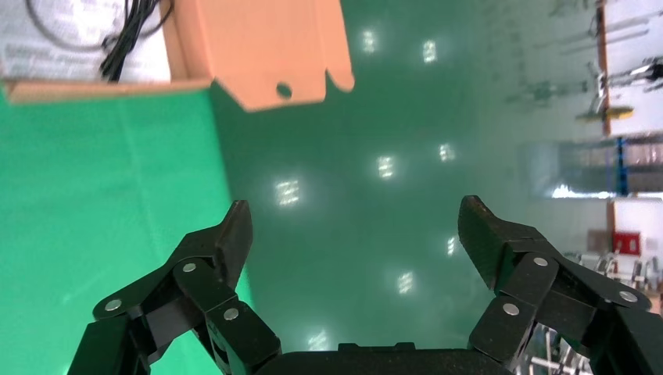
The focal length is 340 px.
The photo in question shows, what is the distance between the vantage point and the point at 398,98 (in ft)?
2.409

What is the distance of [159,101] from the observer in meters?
0.390

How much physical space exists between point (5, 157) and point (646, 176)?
4.278m

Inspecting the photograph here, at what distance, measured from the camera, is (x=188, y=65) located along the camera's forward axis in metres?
0.408

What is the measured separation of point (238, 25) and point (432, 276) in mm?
700

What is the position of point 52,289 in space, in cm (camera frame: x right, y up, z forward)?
(-26.8, -9.4, 32.2)

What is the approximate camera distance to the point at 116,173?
36.1 centimetres

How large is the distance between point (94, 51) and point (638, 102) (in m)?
4.142

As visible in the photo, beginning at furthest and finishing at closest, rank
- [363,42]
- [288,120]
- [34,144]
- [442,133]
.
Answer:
[442,133] > [363,42] > [288,120] > [34,144]

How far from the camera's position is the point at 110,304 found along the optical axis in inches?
3.51

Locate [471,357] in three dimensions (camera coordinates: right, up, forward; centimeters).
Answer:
(2.7, -3.3, 6.7)

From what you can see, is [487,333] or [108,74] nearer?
[487,333]

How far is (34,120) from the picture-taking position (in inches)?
12.30

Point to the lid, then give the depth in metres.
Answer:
(266, 48), 0.458 metres

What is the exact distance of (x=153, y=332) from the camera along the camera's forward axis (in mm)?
94

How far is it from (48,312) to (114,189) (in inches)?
5.07

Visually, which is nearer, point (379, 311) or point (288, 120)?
point (288, 120)

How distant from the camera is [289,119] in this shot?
52.3cm
